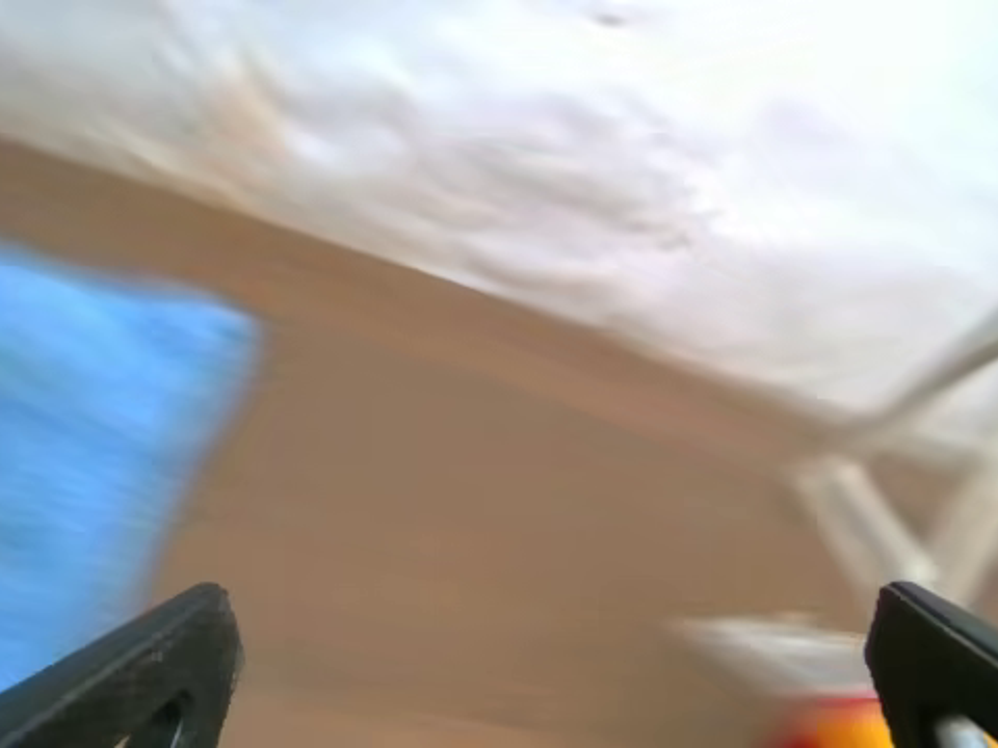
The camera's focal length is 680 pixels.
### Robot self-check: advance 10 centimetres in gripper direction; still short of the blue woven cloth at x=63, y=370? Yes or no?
yes

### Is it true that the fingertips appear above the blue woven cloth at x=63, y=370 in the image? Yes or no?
No.

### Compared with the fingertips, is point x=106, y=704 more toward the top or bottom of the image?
Point x=106, y=704 is nearer the bottom of the image than the fingertips.

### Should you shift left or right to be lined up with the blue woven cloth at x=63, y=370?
It's left for the blue woven cloth at x=63, y=370.

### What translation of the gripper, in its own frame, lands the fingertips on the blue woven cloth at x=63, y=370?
It's 24.8 centimetres left, 7.1 centimetres down and 21.1 centimetres forward.

